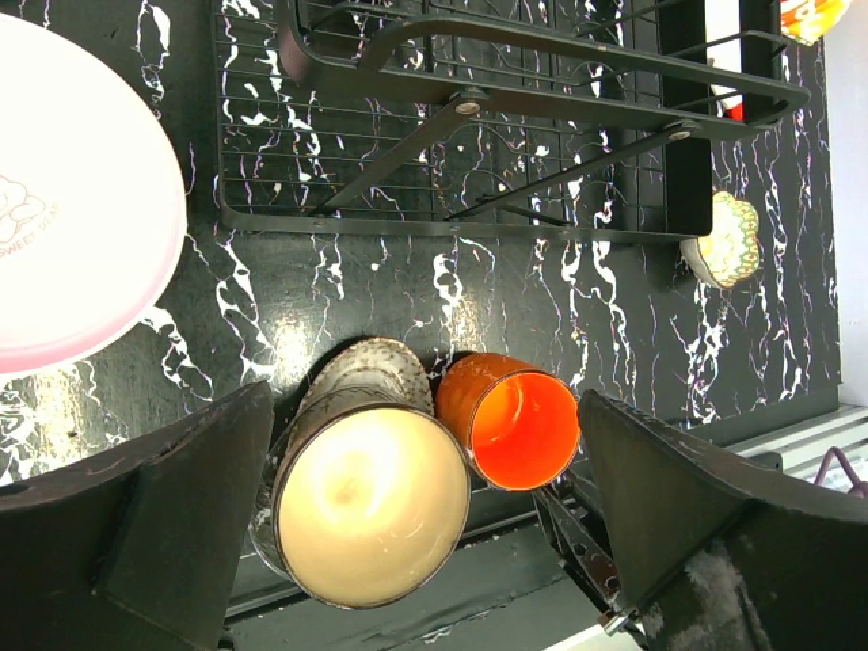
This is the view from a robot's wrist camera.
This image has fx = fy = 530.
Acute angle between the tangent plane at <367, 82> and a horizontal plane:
86 degrees
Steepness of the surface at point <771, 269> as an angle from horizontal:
0 degrees
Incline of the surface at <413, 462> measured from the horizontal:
56 degrees
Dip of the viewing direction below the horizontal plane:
65 degrees
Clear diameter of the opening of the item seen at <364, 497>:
4.7in
